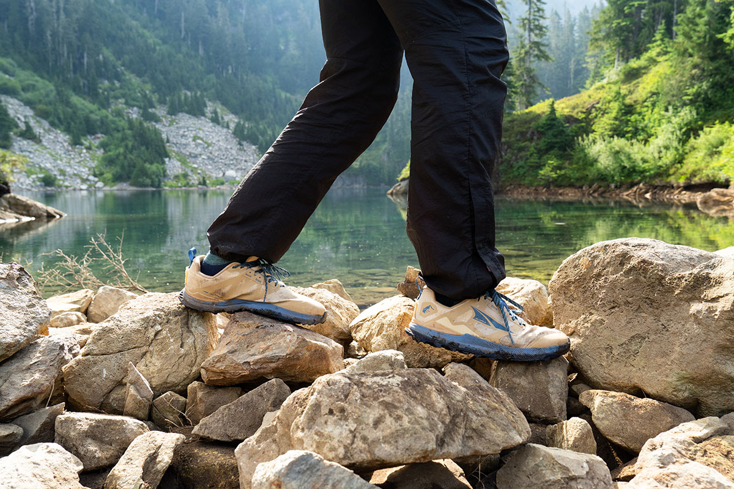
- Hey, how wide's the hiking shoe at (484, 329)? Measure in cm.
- 11.7 cm
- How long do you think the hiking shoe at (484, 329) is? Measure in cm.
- 28.1 cm
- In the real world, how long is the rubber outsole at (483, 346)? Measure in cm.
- 28.5 cm
